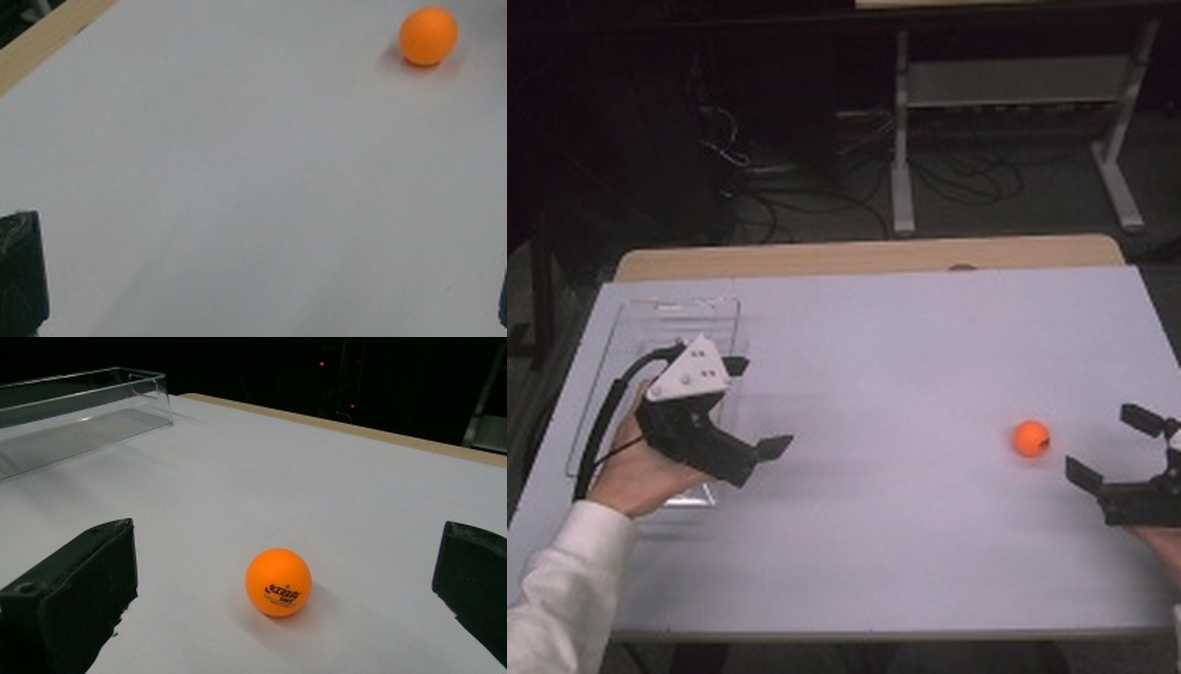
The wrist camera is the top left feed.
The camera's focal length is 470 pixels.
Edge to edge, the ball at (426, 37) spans 1.5 inches.
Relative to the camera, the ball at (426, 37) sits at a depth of 12.8 inches.
